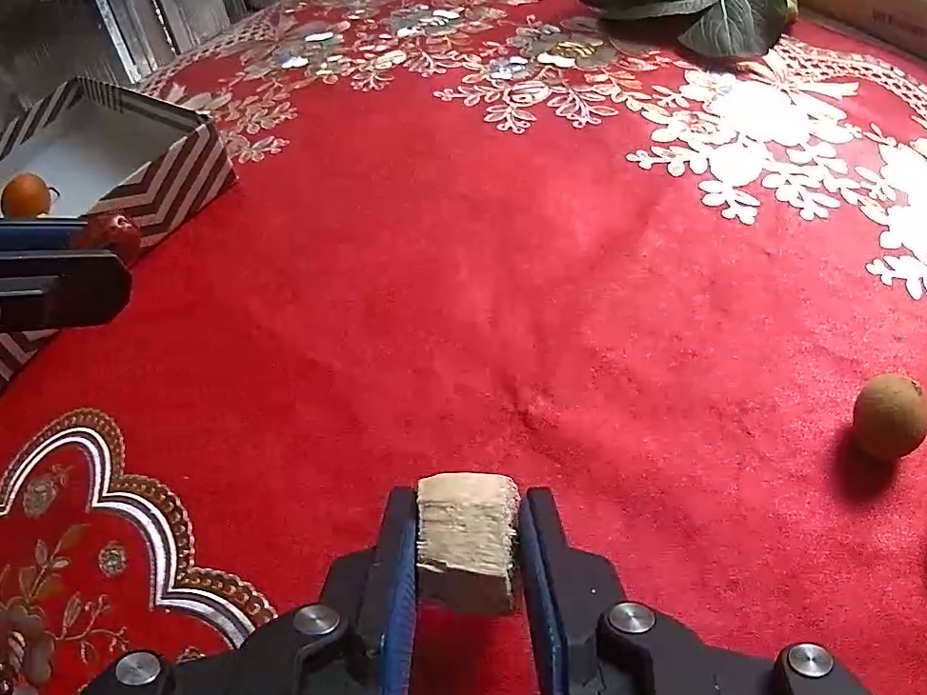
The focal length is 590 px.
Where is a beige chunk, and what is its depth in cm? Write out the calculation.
Position in the image: (466, 513)
Opposite edges: (418, 541), (513, 544)
Size in the image = √((513 - 418)² + (544 - 541)²) = 95 px
Physical size ≈ 1.8 cm
Distance = focal length × physical size / size in the image = 590 × 1.8 / 95 = 11.2 cm
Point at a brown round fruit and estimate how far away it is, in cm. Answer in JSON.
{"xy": [890, 419], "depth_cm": 12.8}
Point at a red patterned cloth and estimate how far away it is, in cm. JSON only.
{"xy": [519, 243], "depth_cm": 20.6}
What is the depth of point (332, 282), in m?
0.207
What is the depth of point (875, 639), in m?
0.110
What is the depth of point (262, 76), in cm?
33.0
